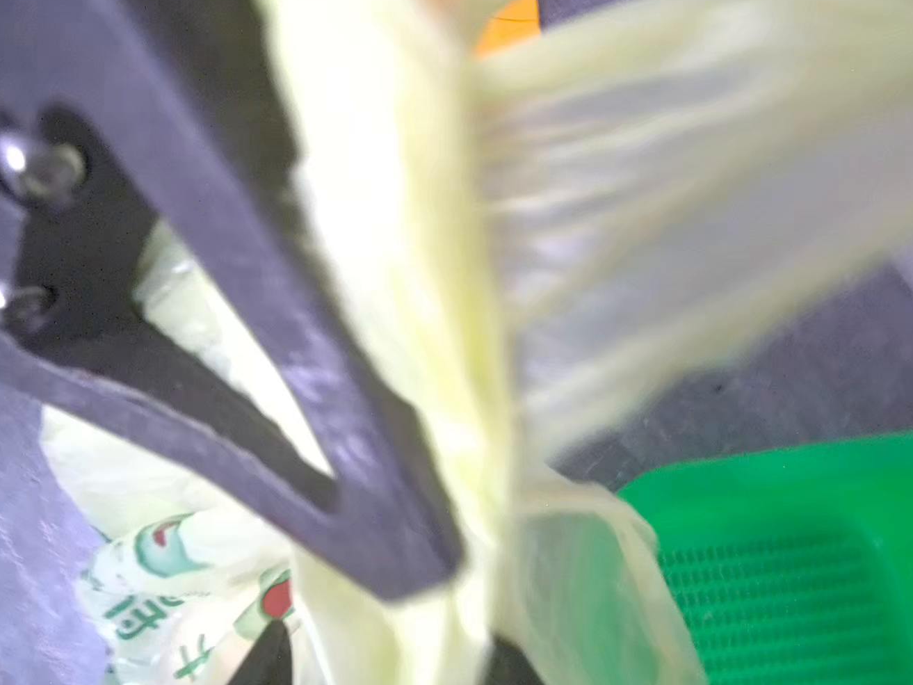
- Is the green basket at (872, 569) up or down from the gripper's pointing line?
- down
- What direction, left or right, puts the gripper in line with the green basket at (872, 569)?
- right
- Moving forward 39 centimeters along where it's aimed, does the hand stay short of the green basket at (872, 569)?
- no
